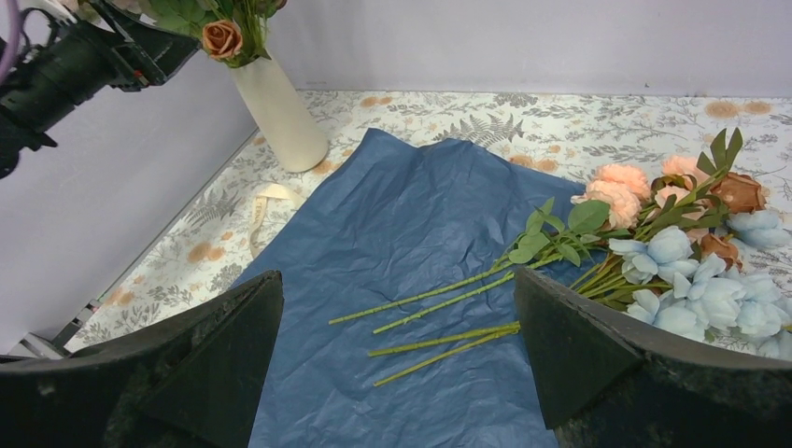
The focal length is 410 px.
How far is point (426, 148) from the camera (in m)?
0.63
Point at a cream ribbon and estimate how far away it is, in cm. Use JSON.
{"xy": [275, 191], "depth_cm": 74.6}
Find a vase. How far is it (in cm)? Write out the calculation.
Location: (295, 137)
Edge pixels: (252, 61), (312, 167)
Apparent size = √((312 - 252)² + (167 - 61)²) = 122 px
True size ≈ 20.6 cm
Distance = focal length · true size / apparent size = 410 · 20.6 / 122 = 69.2 cm
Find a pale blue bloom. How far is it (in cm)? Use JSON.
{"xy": [653, 308], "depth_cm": 37.6}
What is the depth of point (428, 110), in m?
0.78
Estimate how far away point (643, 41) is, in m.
0.60
